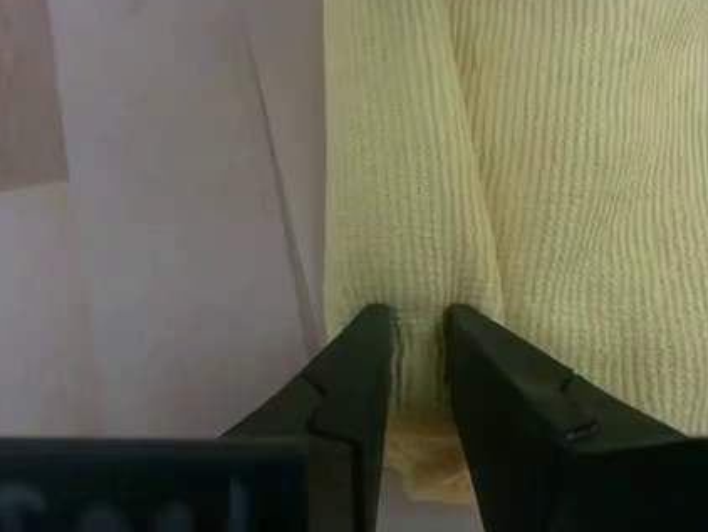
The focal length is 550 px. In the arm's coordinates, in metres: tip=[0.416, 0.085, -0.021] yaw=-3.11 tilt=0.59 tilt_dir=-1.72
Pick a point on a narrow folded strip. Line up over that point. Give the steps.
Narrow folded strip: at (413, 291)
Where the gripper would land: (412, 324)
Error right in the image ~ -0.001 m
Error up in the image ~ 0.006 m
Image right, in the arm's axes = (cos(yaw), sin(yaw)) = (cos(-3.11), sin(-3.11)) = (-1.000, -0.032)
Image up, in the arm's axes = (-sin(yaw), cos(yaw)) = (0.032, -1.000)
Move = error right * image right + error up * image up = -0.001 * (-1.000, -0.032) + 0.006 * (0.032, -1.000) = (0.001, -0.006) m
Target = tip + move = (0.416, 0.085) + (0.001, -0.006) = (0.417, 0.079) m
Length of the move = sqrt(0.001**2 + (-0.006)**2) = 0.006 m
Lined up already (within 0.02 m)? 0.006 < 0.02, so yes
